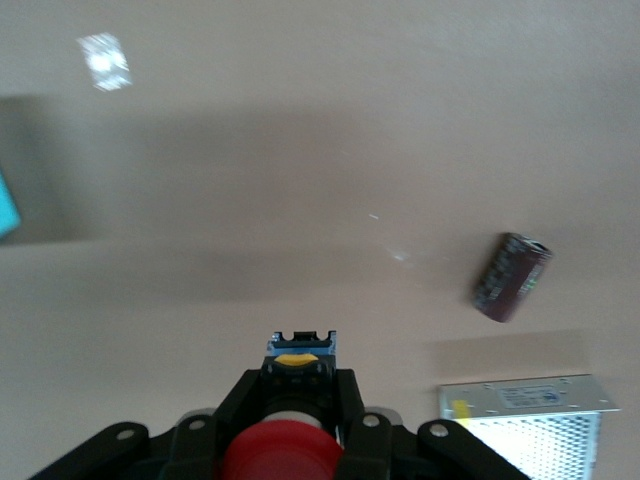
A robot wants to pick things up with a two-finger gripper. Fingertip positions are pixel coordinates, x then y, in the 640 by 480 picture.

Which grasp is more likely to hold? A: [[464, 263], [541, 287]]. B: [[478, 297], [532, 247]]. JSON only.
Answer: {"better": "A", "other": "too_narrow"}

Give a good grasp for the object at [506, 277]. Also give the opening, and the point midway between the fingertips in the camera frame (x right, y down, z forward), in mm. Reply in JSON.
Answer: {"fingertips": [[471, 265], [538, 280]], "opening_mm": 54, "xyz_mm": [138, 22, 293]}

